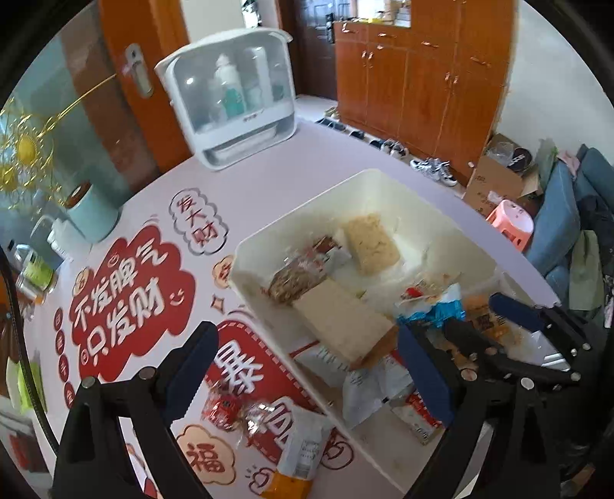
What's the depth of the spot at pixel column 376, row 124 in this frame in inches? 66.4 in
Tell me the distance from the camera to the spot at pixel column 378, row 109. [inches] 61.7 in
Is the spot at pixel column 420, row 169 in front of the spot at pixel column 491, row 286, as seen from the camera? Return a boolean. False
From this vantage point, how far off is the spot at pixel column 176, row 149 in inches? 20.2 in
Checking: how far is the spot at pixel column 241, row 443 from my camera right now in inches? 8.1 in
